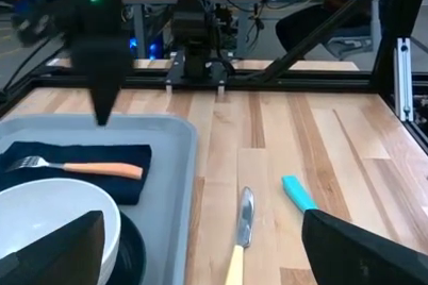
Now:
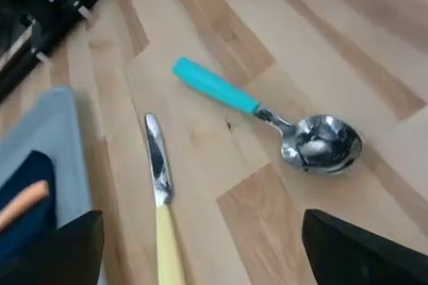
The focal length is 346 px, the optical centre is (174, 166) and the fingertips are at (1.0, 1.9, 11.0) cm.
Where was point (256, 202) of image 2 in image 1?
out of view
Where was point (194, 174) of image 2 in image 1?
[269, 245]
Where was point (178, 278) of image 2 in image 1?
out of view
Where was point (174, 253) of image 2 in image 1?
[241, 279]
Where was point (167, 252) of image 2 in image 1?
[237, 275]
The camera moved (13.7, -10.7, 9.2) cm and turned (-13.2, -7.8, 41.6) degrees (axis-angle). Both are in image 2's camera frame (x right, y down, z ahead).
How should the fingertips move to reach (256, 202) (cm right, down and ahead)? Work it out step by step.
Match in image 1: out of view, so can't triangulate
Depth by eye ≈ 22.6 cm
Right of the camera = (x - centre x) * depth / focal length = (256 - 174) * 22.6 / 346 = 5.4 cm
Down from the camera = (y - centre y) * depth / focal length = (202 - 166) * 22.6 / 346 = 2.4 cm
Offset = (right, down, depth) - fingertips = (5.4, 2.4, 22.6) - (1.0, 1.9, 11.0) = (4.4, 0.5, 11.6) cm
Between the fingers? no
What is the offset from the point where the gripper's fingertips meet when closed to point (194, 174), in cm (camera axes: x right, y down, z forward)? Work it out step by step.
Match in image 1: (269, 245)
Lens distortion: small
Without the rotation = (269, 245) rotated by (13.2, 7.8, -41.6) degrees = (320, 69)
Parallax in x = 320 - 194 = 126 px
Pixels from centre = 320 - 174 = 146 px
Depth = (focal length * move right - pixels from centre * move ahead) / parallax = (346 * 13.7 - 146 * 9.2) / 126 = (4740.2 - 1343.2) / 126 = 3397 / 126 = 27.0 cm
Right of the camera = (x - centre x) * depth / focal length = (194 - 174) * 27.0 / 346 = 1.6 cm
Down from the camera = (y - centre y) * depth / focal length = (174 - 166) * 27.0 / 346 = 0.6 cm
Offset = (right, down, depth) - fingertips = (1.6, 0.6, 27.0) - (1.0, 1.9, 11.0) = (0.6, -1.3, 16.0) cm
Between the fingers? no
